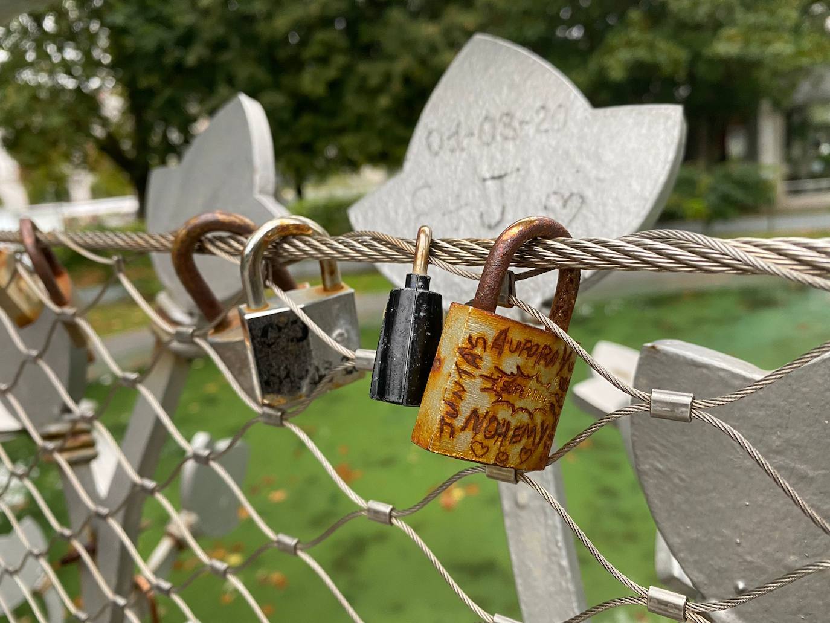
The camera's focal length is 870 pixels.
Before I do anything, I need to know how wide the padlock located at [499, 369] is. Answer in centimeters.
3.7 centimeters.
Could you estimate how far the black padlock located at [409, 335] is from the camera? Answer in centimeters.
24.8 centimeters.
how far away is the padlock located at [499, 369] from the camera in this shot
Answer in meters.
0.240 meters.
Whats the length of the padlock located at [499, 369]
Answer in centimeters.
7.0 centimeters.
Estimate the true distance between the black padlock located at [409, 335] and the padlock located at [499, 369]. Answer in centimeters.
2.8 centimeters.
